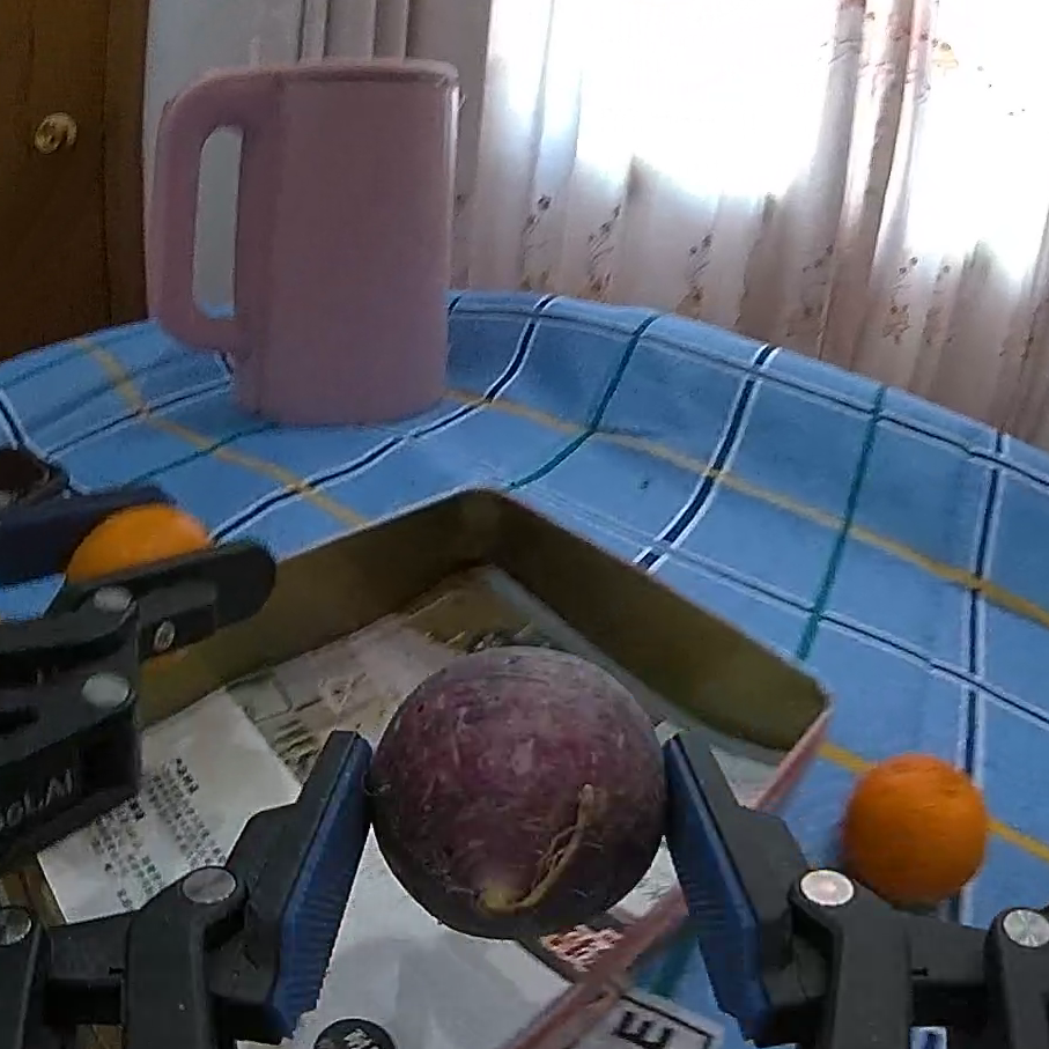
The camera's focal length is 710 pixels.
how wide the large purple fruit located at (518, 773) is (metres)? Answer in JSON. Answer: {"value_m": 0.045}
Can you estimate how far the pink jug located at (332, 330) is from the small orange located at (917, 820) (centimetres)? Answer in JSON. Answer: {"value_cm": 36.5}
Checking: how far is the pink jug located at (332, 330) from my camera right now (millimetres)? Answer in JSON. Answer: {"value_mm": 378}
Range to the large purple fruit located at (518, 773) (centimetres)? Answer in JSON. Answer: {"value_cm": 9.4}
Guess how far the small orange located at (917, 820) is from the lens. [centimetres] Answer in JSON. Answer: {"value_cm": 16.4}
